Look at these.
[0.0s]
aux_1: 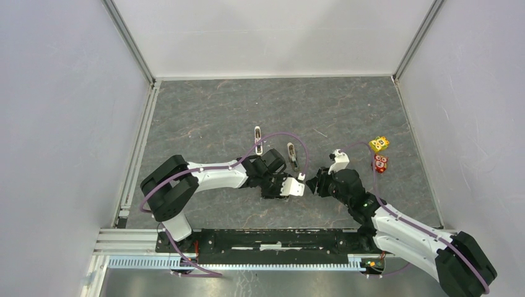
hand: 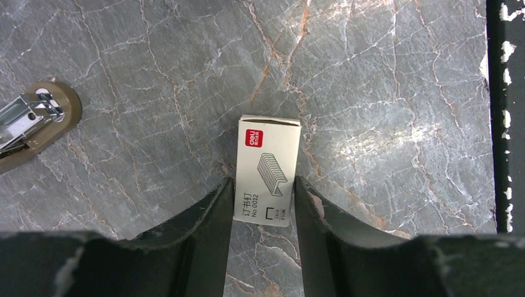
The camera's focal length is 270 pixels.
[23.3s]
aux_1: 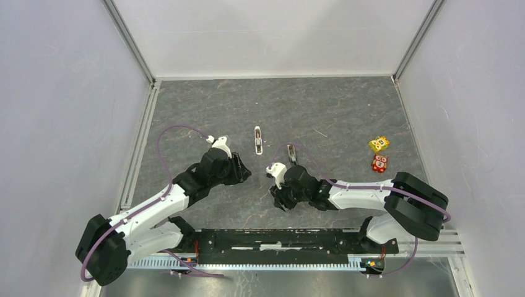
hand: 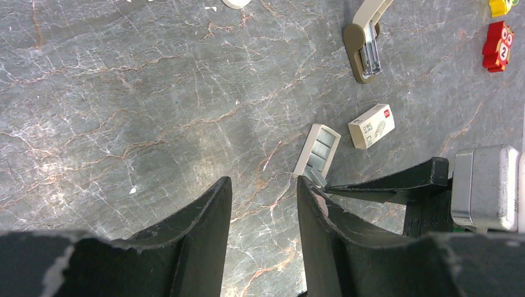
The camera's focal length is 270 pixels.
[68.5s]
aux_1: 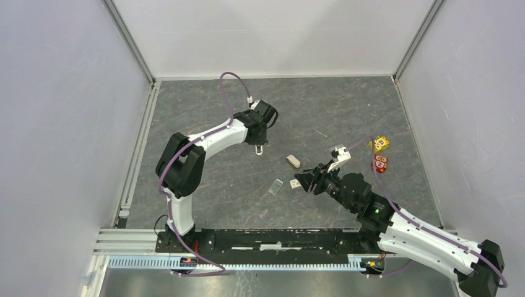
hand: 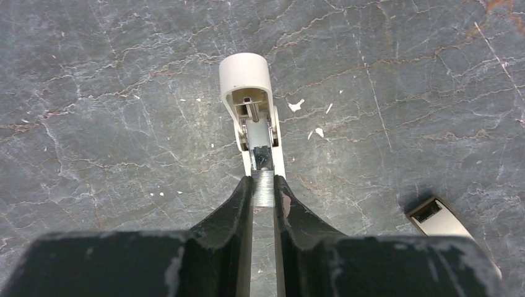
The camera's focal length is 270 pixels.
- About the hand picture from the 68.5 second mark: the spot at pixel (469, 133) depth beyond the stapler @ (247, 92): 2.8 inches
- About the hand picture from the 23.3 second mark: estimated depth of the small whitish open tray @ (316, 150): 10.3 inches
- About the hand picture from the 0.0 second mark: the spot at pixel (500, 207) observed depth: 5.7 inches
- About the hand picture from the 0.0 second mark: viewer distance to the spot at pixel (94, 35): 5.5 inches
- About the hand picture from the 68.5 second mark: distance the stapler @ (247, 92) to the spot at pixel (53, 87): 5.7 inches
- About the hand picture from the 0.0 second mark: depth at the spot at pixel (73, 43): 5.6 inches
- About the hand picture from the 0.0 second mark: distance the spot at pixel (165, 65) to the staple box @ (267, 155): 2.9 inches
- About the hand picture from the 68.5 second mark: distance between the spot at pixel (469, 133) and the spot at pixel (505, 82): 1.5 inches
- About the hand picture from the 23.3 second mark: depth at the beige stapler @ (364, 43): 10.5 inches
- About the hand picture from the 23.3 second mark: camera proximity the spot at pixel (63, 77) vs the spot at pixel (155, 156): the spot at pixel (63, 77)
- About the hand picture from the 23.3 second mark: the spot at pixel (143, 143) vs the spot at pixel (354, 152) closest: the spot at pixel (143, 143)
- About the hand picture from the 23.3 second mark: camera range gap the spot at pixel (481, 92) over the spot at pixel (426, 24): 3.8 inches
